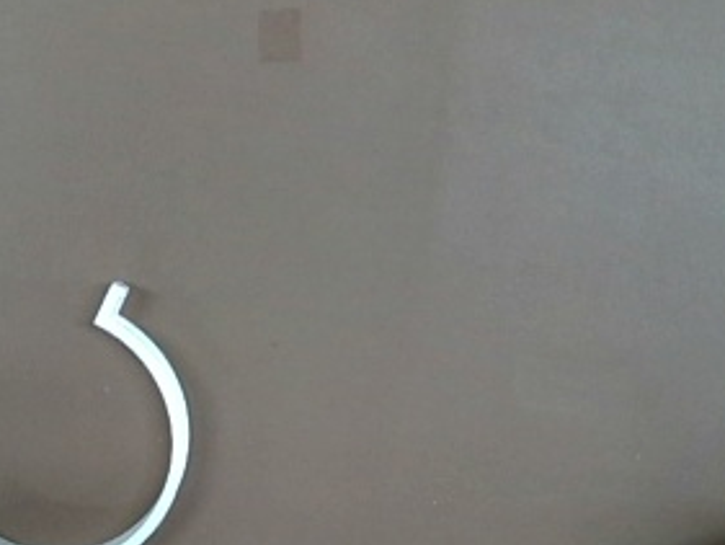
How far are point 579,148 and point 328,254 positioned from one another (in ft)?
0.498

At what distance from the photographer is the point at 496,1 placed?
572mm

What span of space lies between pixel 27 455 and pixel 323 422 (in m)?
0.174

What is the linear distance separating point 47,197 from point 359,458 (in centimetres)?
23.4

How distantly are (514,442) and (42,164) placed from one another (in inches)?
12.35

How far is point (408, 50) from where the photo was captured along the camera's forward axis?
0.569m

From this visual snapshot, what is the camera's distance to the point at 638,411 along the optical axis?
0.592 m

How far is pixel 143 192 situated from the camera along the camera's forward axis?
1.839 feet

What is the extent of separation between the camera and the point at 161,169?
0.561 meters

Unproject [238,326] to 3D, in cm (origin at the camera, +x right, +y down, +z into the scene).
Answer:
(-7.2, 3.1, 56.9)

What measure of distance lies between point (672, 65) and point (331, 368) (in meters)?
0.254

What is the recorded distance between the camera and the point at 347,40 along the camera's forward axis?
1.856ft

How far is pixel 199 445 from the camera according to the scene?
22.48 inches

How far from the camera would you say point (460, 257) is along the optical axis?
0.578 metres

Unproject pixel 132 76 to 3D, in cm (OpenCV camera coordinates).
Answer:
(-13.0, -11.1, 55.6)

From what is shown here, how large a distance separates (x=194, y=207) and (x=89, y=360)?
107 mm

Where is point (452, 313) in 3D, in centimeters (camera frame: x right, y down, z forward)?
(4.9, 2.4, 58.0)

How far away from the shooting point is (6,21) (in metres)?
0.548

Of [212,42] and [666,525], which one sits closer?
[212,42]
